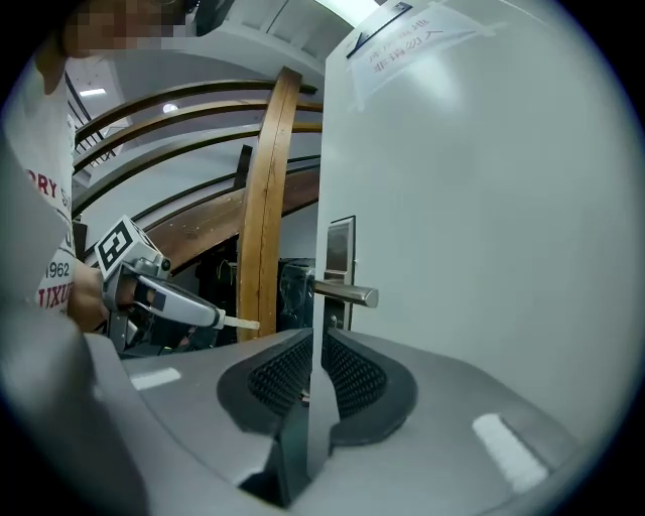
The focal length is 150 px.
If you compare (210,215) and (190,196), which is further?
(190,196)

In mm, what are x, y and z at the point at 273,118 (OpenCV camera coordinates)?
(-250, -719, 613)

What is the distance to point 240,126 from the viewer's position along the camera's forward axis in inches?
22.47

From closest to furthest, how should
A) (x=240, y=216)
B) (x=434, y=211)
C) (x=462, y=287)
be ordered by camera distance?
(x=462, y=287) < (x=434, y=211) < (x=240, y=216)

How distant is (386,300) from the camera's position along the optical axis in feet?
0.659

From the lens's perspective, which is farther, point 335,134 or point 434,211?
point 335,134

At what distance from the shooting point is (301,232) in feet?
6.720

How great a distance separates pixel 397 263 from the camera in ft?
0.629

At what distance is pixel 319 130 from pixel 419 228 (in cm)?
112.5

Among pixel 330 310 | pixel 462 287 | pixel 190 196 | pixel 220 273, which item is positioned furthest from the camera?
pixel 190 196

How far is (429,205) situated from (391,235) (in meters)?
0.065

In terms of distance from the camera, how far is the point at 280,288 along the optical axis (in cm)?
124.4

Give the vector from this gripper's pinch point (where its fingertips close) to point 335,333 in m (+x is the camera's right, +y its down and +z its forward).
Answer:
(0.016, 0.000, -0.007)

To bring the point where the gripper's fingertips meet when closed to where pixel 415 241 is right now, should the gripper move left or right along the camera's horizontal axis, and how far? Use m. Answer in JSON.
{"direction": "right", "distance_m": 0.124}

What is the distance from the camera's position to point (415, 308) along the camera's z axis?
16.5cm

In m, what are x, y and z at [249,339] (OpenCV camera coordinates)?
(-0.295, 0.337, 0.545)

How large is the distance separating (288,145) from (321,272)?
0.704 metres

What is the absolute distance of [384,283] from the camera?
8.13 inches

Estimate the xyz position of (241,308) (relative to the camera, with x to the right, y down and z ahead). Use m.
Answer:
(-0.315, 0.205, 0.541)

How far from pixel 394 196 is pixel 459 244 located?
0.360ft

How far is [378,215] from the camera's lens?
22.2 centimetres

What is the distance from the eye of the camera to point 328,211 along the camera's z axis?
33.5 centimetres

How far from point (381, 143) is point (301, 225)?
188.9cm

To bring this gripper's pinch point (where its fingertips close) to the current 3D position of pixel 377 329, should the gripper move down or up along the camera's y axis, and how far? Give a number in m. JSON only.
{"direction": "down", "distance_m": 0.055}

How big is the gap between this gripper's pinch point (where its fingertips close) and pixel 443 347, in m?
0.152

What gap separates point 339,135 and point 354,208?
21.5 centimetres

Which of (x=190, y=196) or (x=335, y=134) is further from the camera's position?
(x=190, y=196)
